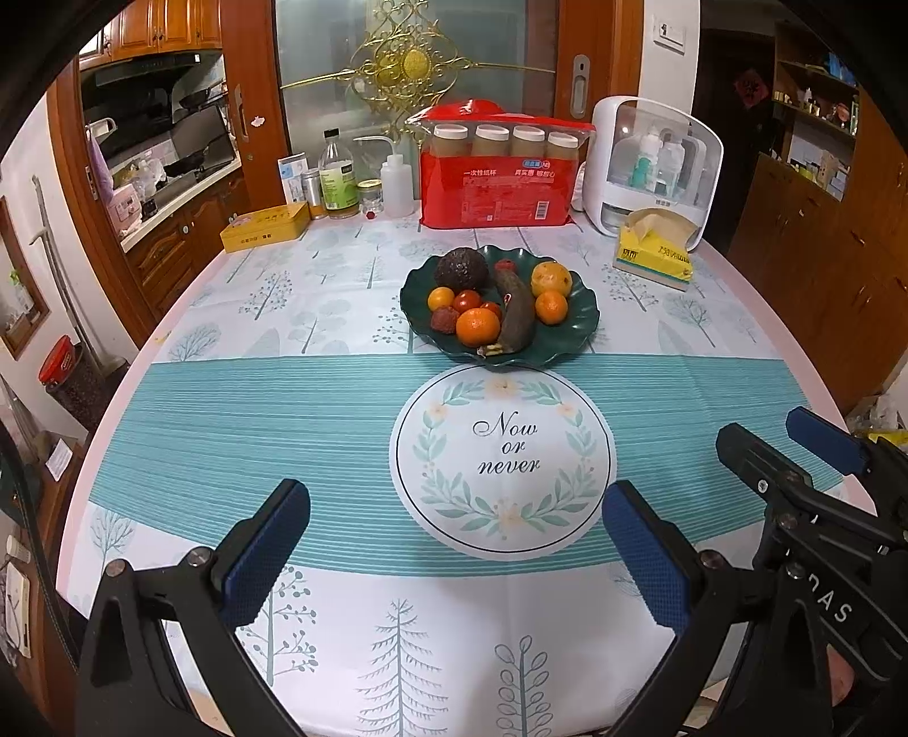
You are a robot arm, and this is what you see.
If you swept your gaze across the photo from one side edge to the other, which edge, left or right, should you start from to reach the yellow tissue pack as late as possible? left
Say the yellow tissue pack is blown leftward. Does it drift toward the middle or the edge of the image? the middle
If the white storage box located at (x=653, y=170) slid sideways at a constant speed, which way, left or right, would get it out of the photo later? left
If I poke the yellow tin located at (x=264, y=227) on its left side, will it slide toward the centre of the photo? yes
